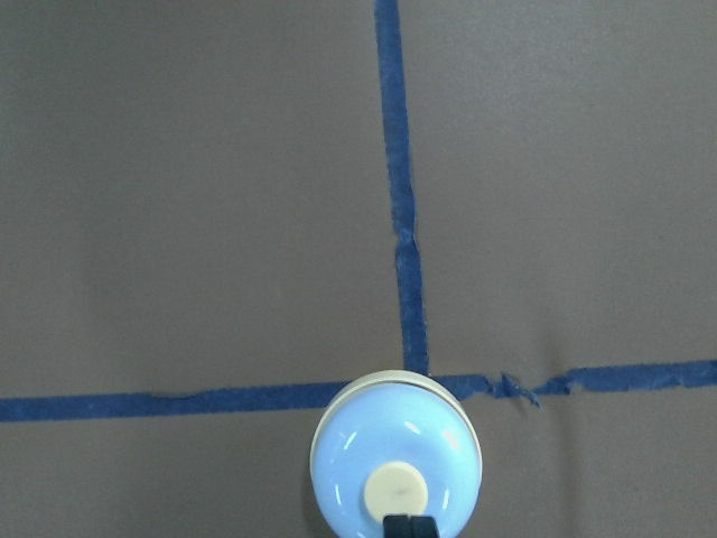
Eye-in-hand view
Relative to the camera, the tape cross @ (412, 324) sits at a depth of 20.6 centimetres.
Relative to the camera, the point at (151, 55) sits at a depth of 21.8 centimetres.
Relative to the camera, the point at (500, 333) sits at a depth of 20.4 centimetres.
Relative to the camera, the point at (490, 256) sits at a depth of 20.5 centimetres.
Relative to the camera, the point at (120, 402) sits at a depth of 21.2 centimetres.
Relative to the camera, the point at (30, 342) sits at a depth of 21.6 centimetres.
